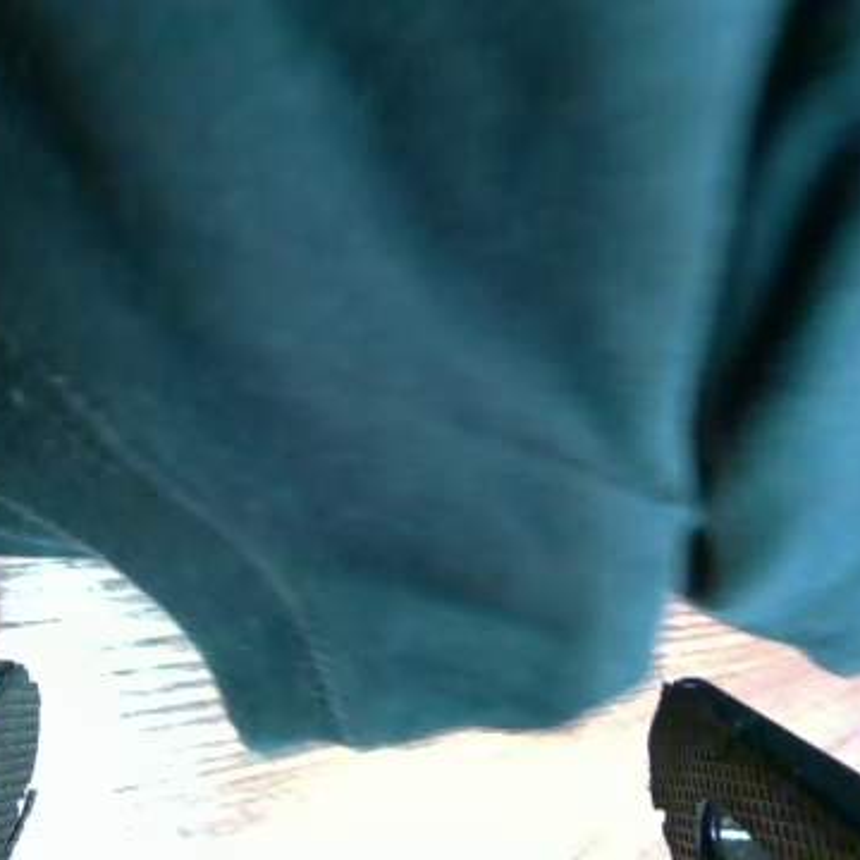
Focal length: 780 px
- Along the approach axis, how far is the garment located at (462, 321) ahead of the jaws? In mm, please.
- Still 16 mm.
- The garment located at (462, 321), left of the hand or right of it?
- I'm going with right.
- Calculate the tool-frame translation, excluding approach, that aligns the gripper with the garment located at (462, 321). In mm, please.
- The gripper should go 14 mm to the right and 44 mm up.
